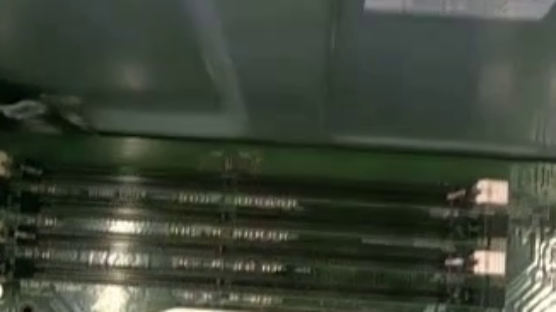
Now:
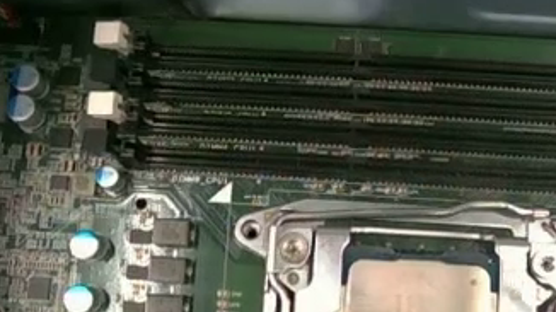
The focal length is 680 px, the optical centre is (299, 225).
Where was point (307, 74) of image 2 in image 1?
[181, 189]
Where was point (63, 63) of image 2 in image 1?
out of view
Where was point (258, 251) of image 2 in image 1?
out of view
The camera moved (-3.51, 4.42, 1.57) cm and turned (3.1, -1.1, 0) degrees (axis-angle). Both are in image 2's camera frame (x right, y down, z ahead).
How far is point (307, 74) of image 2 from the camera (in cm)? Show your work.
Match in image 1: (181, 189)
Lens distortion: small
With the camera's turn undone = (181, 189) rotated by (-3.1, 1.1, 0) degrees = (195, 226)
Shift in y = 226 - 74 = 152 px
Pixels from centre = 226 - 225 = 1 px
Depth = (focal length * move down - pixels from centre * move ahead) / shift = (680 * 4.42 - 1 * 1.57) / 152 = (3005.6 - 1.57) / 152 = 3004.03 / 152 = 19.8 cm
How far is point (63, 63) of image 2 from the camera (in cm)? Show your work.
Match in image 1: out of view, so can't triangulate
Depth ≈ 20.0 cm
